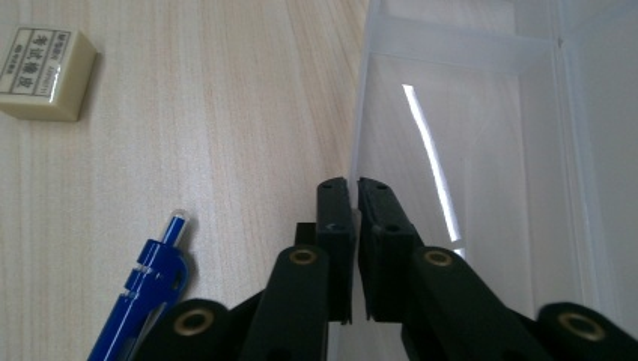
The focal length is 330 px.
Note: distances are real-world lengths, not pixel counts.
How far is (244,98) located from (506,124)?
4.13 inches

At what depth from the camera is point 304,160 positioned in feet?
0.398

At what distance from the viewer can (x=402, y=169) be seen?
12.2cm

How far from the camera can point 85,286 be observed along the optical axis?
0.342 feet

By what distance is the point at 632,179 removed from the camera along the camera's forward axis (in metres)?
0.126

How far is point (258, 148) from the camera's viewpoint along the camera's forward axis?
122mm

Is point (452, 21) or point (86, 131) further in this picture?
point (452, 21)

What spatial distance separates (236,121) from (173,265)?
0.056m

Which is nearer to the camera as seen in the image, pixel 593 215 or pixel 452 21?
pixel 593 215

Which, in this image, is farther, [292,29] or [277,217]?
[292,29]

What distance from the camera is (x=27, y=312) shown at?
101mm

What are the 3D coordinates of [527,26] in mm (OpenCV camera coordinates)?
(95, -70, 147)

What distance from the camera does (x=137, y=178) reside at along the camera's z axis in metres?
0.116

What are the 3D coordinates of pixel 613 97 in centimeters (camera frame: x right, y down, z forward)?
(12.5, -3.5, 13.8)

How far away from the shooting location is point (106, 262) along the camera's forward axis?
4.20 inches

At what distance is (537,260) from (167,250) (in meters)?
0.124

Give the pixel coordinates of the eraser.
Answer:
[47,72]

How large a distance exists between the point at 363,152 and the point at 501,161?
5.4 centimetres
